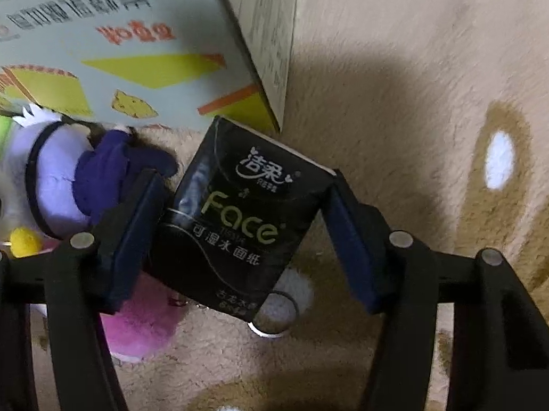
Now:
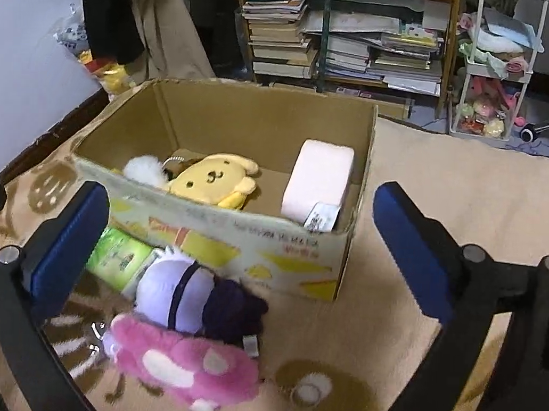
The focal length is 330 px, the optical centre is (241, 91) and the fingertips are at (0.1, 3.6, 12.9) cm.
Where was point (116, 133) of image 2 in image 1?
out of view
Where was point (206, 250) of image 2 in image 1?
[55, 93]
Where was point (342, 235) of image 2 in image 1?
out of view
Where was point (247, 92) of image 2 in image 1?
out of view
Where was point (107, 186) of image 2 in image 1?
out of view
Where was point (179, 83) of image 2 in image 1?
out of view
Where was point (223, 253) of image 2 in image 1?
[69, 88]
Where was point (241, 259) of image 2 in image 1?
[88, 89]
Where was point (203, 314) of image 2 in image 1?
[74, 194]
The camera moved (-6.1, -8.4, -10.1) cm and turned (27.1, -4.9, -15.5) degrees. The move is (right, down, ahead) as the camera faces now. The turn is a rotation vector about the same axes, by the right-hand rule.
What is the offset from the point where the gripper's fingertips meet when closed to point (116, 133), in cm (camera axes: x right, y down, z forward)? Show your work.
In image 1: out of view, so can't triangulate
Estimated depth ≈ 32.2 cm
Right of the camera ≈ -12.9 cm
Down from the camera ≈ 4.3 cm
From the fingertips = (right, down, depth) - fingertips = (-12.9, 4.3, 32.2) - (0.1, 3.6, 12.9) = (-13.0, 0.7, 19.3) cm
Between the fingers? no
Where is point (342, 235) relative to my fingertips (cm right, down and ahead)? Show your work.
In image 1: out of view, so can't triangulate
Estimated depth ≈ 16.9 cm
Right of the camera ≈ 5.8 cm
Down from the camera ≈ 8.2 cm
From the fingertips = (right, down, depth) - fingertips = (5.8, 8.2, 16.9) - (0.1, 3.6, 12.9) = (5.7, 4.6, 4.0) cm
Between the fingers? no
